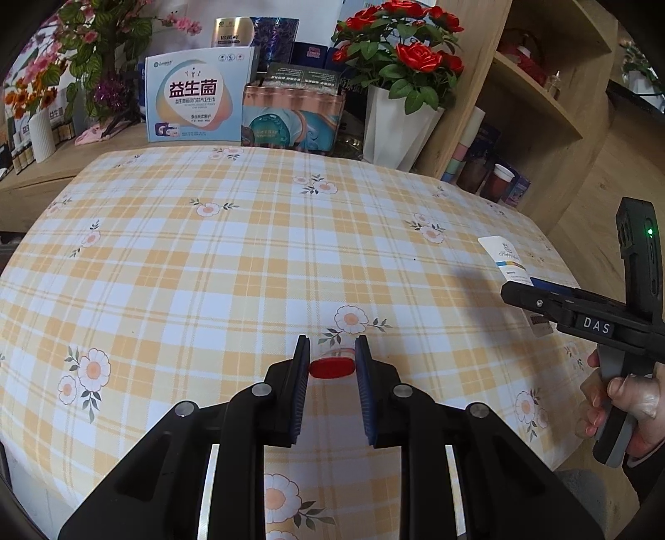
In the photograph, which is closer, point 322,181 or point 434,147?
point 322,181

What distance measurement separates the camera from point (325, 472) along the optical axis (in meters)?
0.14

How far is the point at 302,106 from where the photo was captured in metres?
0.40

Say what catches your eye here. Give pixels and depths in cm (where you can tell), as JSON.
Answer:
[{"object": "wooden shelf", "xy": [540, 100]}, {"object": "blue-white box", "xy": [195, 102], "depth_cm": 41.8}, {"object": "red lighter", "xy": [331, 368], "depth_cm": 12.0}, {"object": "card", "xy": [509, 262], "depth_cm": 19.9}, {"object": "checked tablecloth", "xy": [249, 258], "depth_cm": 25.2}]

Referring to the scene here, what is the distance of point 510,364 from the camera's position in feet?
0.76

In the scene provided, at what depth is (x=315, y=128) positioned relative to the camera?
0.44 metres

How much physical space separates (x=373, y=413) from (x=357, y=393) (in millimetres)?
127

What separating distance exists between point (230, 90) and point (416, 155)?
17.67 inches

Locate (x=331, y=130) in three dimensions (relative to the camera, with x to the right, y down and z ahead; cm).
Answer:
(0.0, -28.5, 44.4)

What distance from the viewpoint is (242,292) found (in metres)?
0.22

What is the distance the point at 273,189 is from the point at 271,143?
18.8 cm

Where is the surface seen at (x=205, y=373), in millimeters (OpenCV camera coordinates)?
(-95, 73, 167)

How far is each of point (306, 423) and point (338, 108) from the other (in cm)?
49.5

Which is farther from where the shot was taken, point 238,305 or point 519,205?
point 519,205

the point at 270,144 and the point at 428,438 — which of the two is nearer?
the point at 428,438

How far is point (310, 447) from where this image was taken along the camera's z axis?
149mm

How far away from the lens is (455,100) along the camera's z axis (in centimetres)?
40.9

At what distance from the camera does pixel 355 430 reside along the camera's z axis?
0.539ft
